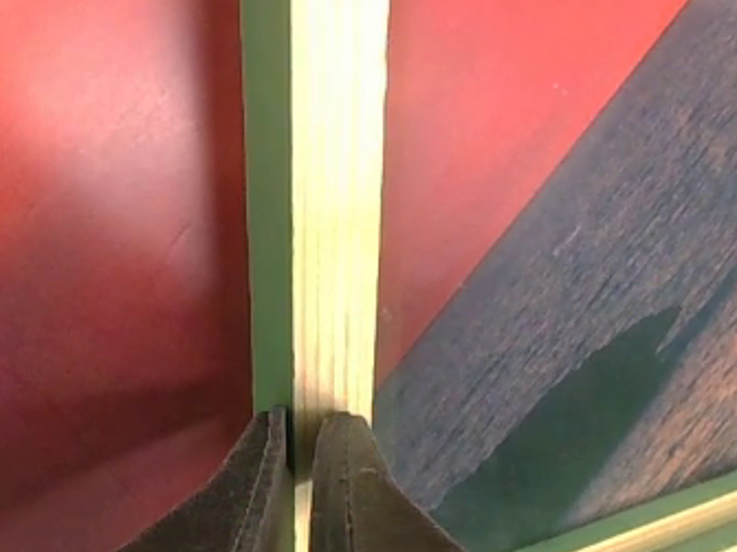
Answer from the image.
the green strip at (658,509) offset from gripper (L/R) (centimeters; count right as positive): 9.4
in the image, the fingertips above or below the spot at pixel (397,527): above
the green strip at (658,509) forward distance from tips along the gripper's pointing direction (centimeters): 3.5
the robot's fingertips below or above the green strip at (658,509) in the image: above
